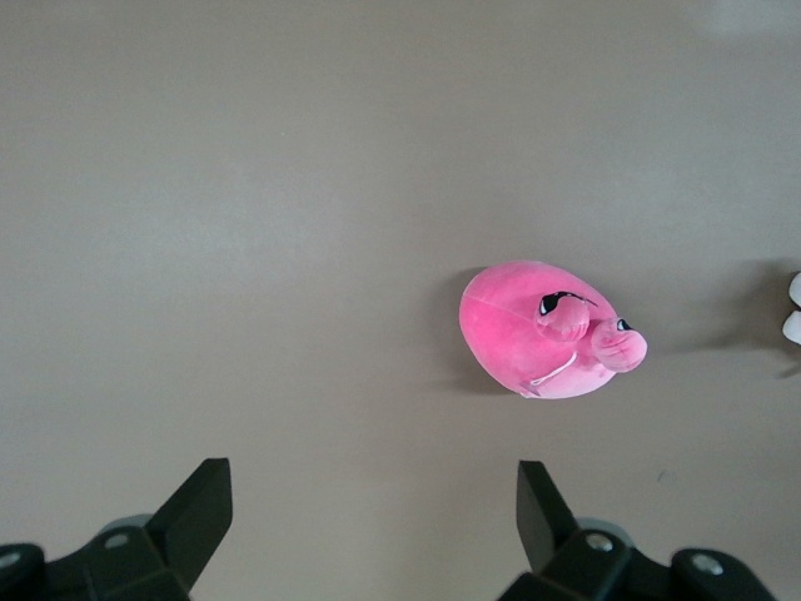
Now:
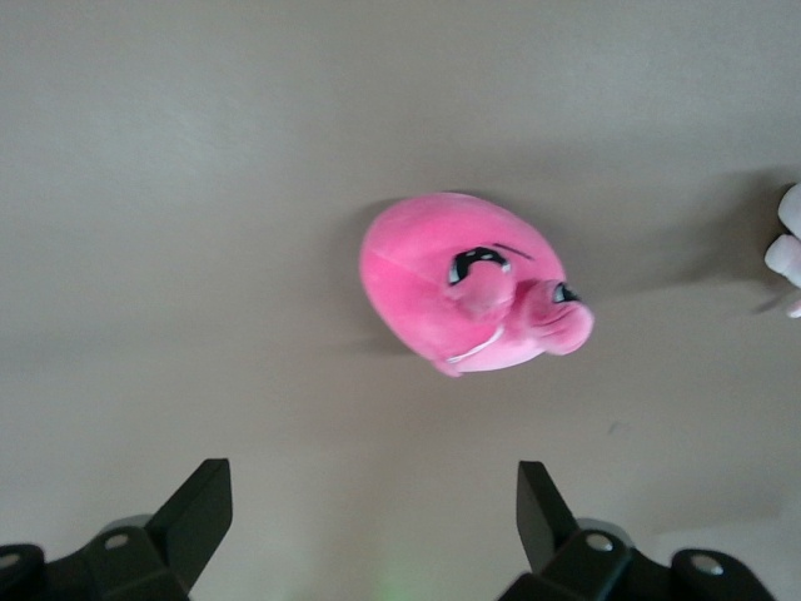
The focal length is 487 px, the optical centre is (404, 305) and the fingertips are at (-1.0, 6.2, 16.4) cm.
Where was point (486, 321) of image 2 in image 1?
[568, 341]
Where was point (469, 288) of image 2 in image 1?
[557, 314]
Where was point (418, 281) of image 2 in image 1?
[512, 317]
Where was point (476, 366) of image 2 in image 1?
[552, 390]
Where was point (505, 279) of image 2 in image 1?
[584, 308]
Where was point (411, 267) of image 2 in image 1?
[506, 307]
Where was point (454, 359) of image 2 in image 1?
[537, 382]
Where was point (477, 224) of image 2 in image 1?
[556, 278]
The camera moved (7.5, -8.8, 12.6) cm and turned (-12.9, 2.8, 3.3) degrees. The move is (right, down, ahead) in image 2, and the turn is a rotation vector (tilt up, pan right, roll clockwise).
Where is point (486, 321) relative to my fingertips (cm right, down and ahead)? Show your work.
Match in image 1: (568, 341)
Lens distortion: small
Corrected for the turn = (568, 341) rotated by (12.9, -2.8, -3.3) degrees = (542, 222)
Shift in y = 222 - 321 = -99 px
Pixels from centre = 222 - 305 = -83 px
Depth = (focal length * move down - pixels from centre * move ahead) / shift = (487 * (-8.8) - (-83) * 12.6) / (-99) = (-4285.6 - (-1045.8)) / (-99) = -3239.8 / (-99) = 32.7 cm
Right of the camera = (x - centre x) * depth / focal length = (486 - 404) * 32.7 / 487 = 5.5 cm
Down from the camera = (y - centre y) * depth / focal length = (321 - 305) * 32.7 / 487 = 1.1 cm
Offset = (right, down, depth) - fingertips = (5.5, 1.1, 32.7) - (-1.0, 6.2, 16.4) = (6.5, -5.1, 16.3) cm
Is that point where the fingertips would close? no
